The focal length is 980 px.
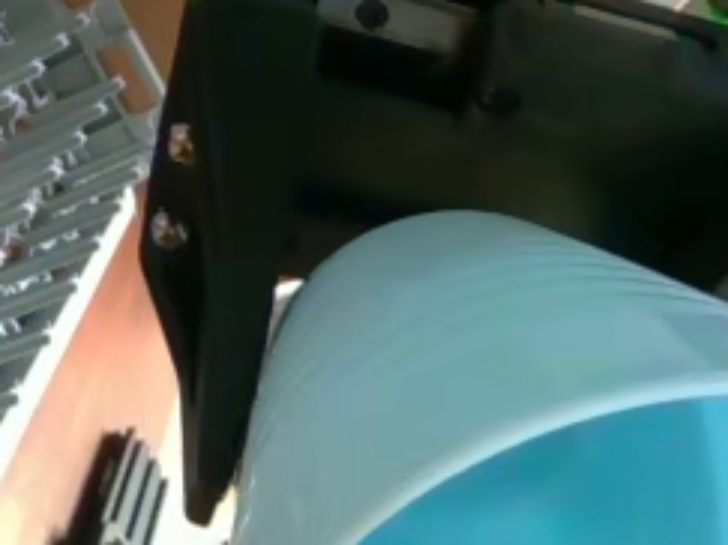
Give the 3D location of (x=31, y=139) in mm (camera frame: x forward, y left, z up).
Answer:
(670, 238, 95)

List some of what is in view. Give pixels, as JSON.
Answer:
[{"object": "cup", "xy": [681, 540]}]

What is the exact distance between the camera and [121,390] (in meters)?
0.749

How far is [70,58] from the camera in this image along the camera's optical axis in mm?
732

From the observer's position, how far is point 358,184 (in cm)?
16.1

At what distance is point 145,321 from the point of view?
0.825 meters

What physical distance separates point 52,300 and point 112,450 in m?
0.165

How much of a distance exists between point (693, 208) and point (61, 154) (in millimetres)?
557

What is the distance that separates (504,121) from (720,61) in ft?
0.130

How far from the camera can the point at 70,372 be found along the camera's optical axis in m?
0.691

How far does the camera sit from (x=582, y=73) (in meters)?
0.162

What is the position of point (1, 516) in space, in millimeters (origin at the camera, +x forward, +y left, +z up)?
(566, 220, -148)

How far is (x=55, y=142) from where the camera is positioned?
2.200 feet

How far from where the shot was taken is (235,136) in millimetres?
142

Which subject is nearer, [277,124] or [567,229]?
[277,124]

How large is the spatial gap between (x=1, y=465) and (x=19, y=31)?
0.353 meters

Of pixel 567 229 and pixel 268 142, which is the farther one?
pixel 567 229
